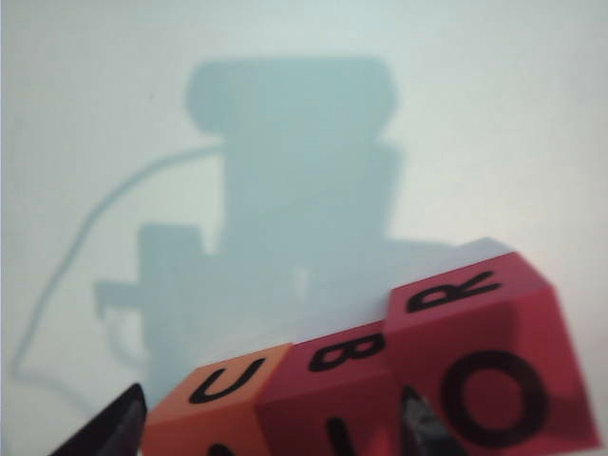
Looking at the image, how far left or right of the fingertips is the block @ (x=476, y=334)?
Right: 5.7cm
How far into the scene is the block @ (x=476, y=334), counting from the camera?
Approx. 12.7cm
